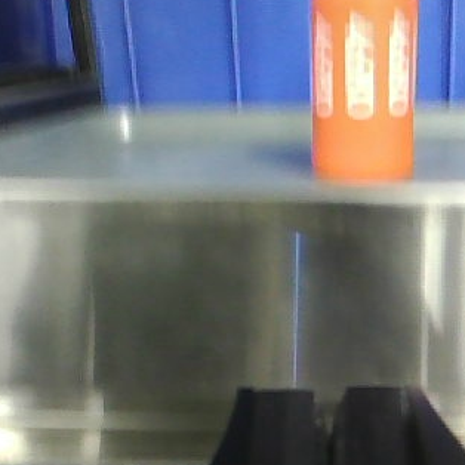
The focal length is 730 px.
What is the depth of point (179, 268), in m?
0.23
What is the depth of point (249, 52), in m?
0.47
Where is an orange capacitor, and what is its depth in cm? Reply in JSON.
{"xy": [362, 11], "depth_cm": 29.0}
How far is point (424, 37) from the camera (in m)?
0.47
